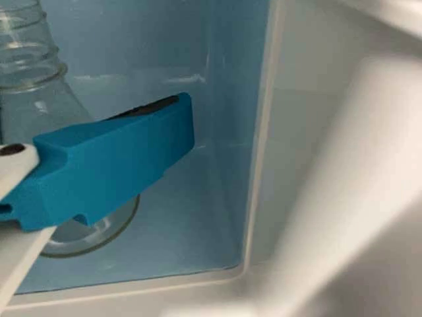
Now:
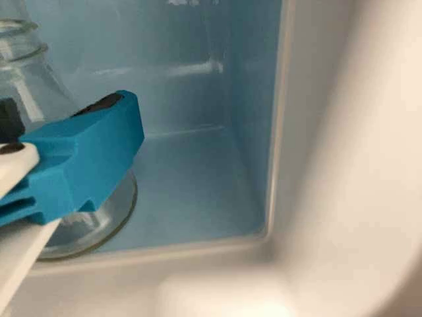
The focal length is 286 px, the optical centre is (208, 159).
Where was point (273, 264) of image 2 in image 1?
[248, 296]
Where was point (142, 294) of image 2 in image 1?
out of view
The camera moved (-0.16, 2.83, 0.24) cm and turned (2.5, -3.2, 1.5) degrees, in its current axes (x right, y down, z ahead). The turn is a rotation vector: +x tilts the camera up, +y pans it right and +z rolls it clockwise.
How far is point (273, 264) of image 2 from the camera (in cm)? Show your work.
Same point in image 1: (248, 296)
Lens distortion: small
Corrected for the turn = (248, 296) rotated by (-2.5, 3.2, -1.5) degrees = (269, 312)
Shift in y = 312 - 264 = 48 px
Pixels from centre = 312 - 159 = 153 px
Depth = (focal length * move down - pixels from centre * move ahead) / shift = (286 * 2.83 - 153 * 0.24) / 48 = (809.38 - 36.72) / 48 = 772.66 / 48 = 16.1 cm
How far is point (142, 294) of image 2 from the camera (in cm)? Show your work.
Same point in image 1: out of view, so can't triangulate
Depth ≈ 16.5 cm
